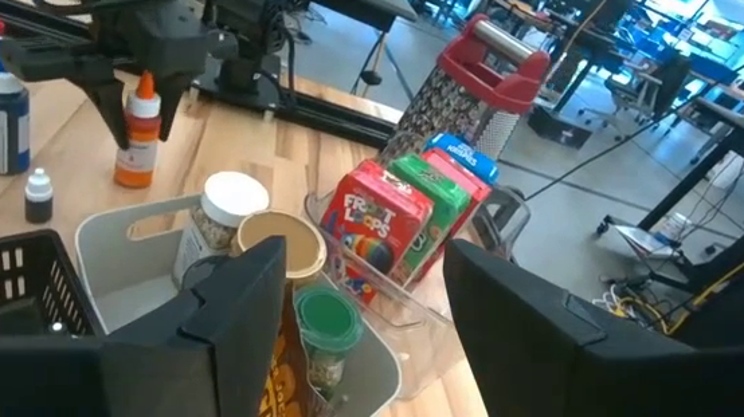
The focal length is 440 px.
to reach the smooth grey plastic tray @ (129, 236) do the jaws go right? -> No
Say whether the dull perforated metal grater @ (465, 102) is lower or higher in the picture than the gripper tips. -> Higher
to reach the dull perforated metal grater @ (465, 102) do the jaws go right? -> Yes
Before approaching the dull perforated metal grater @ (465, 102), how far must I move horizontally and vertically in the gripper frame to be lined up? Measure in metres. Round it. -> 0.14 m to the right; 0.04 m down
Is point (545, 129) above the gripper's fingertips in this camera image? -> Yes
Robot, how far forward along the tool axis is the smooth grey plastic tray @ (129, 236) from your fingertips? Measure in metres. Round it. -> 0.18 m
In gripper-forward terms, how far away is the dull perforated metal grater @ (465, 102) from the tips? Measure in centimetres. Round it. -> 40 cm
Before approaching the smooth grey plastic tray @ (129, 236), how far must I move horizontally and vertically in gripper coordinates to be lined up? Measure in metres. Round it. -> 0.15 m to the left; 0.09 m down
